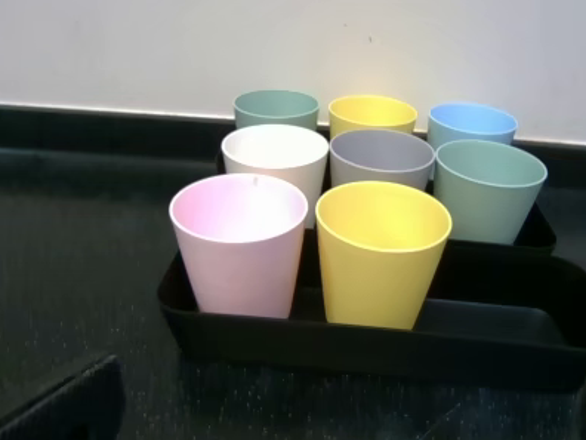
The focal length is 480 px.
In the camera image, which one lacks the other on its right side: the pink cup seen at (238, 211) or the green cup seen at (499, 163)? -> the green cup
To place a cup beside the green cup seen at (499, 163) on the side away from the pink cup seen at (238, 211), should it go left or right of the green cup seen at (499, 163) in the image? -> right
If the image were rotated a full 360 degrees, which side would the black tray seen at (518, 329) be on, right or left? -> right
